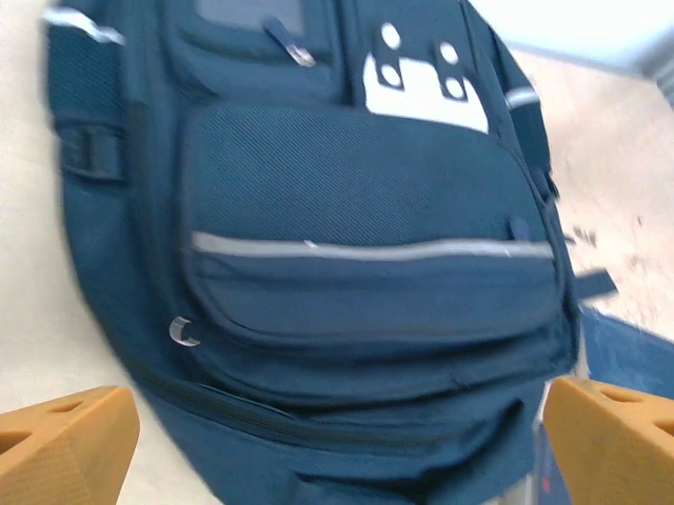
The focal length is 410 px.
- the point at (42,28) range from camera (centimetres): 29.8
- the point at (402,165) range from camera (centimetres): 26.8
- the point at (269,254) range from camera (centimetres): 20.9
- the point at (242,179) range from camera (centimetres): 22.4
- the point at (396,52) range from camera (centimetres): 32.6
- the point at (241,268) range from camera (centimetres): 20.1
